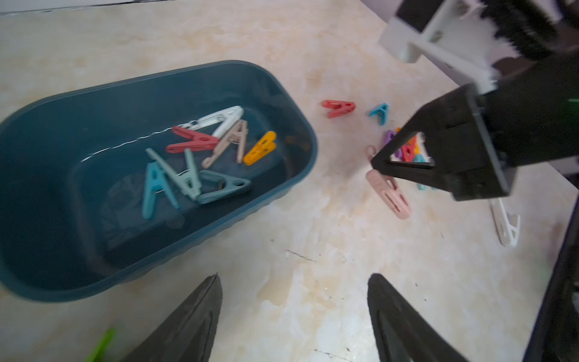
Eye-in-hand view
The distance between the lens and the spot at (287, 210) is 24.2 cm.
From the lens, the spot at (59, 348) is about 15.2 cm away.
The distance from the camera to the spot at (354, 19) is 50.6 cm.
